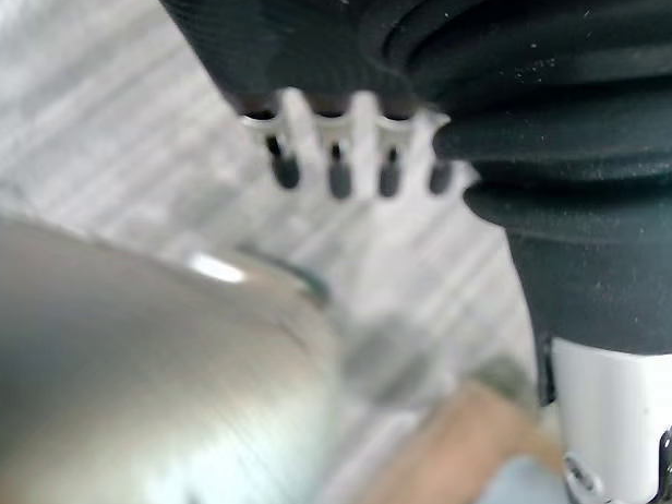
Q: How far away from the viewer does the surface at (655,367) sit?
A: 6.8 centimeters.
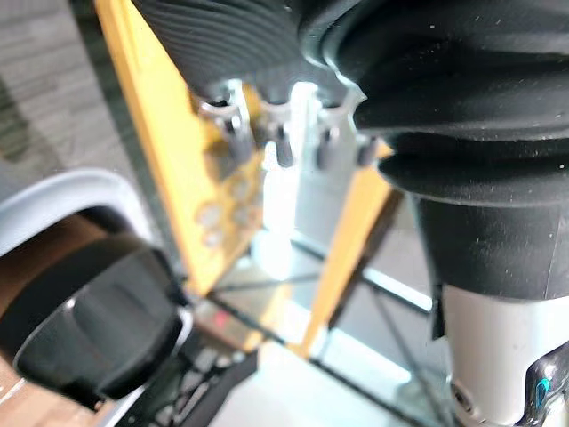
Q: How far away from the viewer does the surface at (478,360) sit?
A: 9.5 centimeters.
